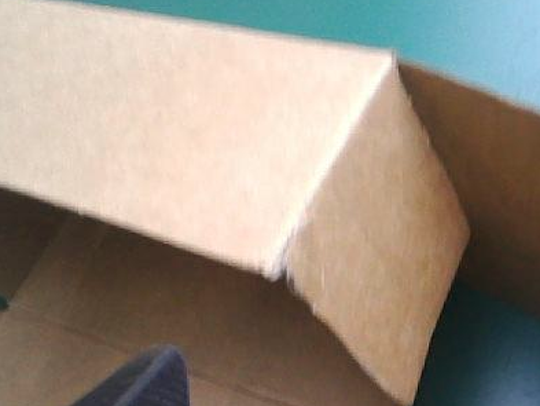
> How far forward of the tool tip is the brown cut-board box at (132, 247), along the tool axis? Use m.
0.315 metres
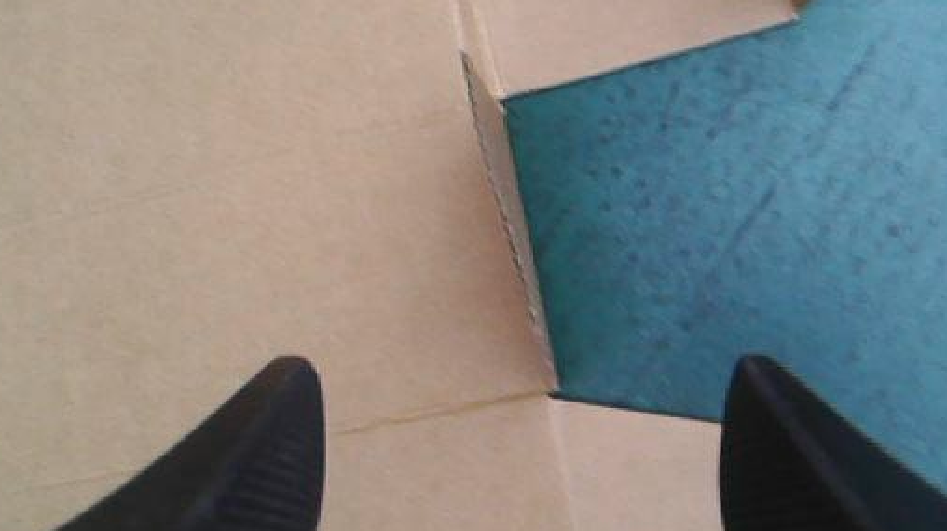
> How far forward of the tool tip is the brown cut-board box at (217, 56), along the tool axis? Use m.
0.243 metres
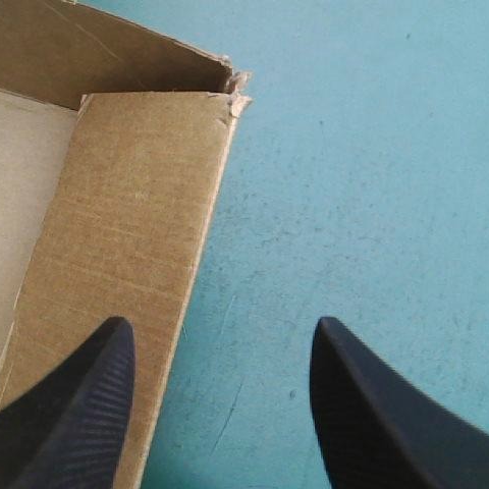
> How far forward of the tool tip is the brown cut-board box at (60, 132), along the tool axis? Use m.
0.194 metres
